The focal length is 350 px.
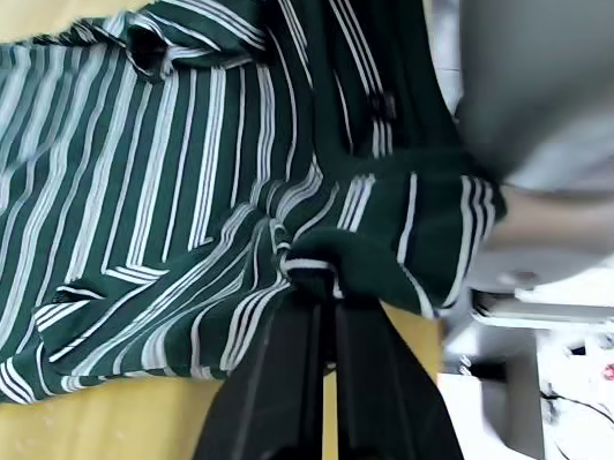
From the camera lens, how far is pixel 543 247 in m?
0.19

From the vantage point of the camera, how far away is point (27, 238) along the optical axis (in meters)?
0.22

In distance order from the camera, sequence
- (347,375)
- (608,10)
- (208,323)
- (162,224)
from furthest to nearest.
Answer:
1. (162,224)
2. (208,323)
3. (608,10)
4. (347,375)

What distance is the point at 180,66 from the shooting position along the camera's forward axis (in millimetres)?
234

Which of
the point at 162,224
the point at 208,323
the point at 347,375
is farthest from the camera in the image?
the point at 162,224

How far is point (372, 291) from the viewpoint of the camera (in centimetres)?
8.0

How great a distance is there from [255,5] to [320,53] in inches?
2.12

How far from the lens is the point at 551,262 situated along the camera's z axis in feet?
0.68

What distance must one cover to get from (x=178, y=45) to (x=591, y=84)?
8.54 inches

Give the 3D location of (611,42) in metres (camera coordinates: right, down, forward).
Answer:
(0.079, -0.049, 0.092)

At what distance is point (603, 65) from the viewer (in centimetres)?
9.6

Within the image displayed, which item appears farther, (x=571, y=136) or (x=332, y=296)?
(x=571, y=136)

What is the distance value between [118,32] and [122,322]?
22.2 cm

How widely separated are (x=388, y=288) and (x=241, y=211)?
11.7 centimetres

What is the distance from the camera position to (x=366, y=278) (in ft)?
0.27

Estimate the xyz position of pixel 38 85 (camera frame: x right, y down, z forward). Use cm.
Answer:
(-20.8, -11.1, 28.7)

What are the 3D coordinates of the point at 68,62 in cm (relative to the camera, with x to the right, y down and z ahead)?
(-18.6, -13.0, 29.1)

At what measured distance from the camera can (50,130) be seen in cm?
26.1

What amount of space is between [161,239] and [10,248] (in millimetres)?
109

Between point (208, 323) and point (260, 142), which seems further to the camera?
point (260, 142)

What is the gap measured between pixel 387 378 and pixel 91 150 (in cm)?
25.3

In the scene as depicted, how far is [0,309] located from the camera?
0.20m

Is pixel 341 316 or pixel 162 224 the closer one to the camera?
pixel 341 316
